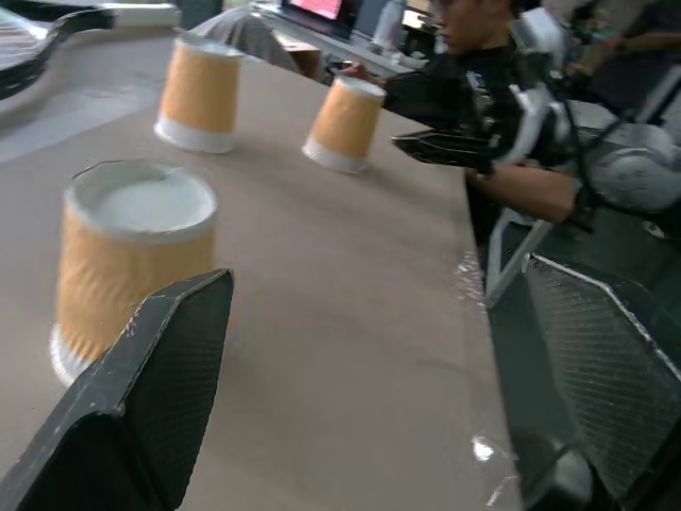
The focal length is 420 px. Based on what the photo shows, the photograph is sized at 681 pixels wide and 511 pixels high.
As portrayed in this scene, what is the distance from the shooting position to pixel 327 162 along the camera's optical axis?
0.44m

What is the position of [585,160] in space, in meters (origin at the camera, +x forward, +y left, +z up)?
(0.377, -0.221, 0.091)

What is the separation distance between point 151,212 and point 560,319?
140 millimetres

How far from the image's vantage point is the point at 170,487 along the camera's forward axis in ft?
0.22

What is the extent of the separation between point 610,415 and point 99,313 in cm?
16.3

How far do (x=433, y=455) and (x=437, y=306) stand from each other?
0.12m

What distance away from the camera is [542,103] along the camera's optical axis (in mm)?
357

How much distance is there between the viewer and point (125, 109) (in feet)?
1.27

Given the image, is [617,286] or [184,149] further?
[184,149]

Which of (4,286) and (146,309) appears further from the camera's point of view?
(4,286)

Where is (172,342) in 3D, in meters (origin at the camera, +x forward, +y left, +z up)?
(0.068, 0.028, -0.013)

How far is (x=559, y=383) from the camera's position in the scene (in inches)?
3.37

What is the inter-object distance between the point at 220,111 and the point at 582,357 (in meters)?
0.36

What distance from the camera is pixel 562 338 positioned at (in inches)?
3.30

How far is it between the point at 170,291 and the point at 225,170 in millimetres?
308

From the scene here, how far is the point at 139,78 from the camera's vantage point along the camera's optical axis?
0.46 metres

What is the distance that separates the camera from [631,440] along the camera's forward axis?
0.07 metres

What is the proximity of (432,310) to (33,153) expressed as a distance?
30.9 centimetres

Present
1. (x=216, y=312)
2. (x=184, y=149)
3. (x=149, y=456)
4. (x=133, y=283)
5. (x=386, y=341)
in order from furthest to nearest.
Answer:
1. (x=184, y=149)
2. (x=386, y=341)
3. (x=133, y=283)
4. (x=216, y=312)
5. (x=149, y=456)

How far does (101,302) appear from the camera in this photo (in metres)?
0.15

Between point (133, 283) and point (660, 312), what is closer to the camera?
point (660, 312)

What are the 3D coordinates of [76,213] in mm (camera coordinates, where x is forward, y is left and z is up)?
(142, 91, 16)

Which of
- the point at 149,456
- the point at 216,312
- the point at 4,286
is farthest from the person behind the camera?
the point at 4,286
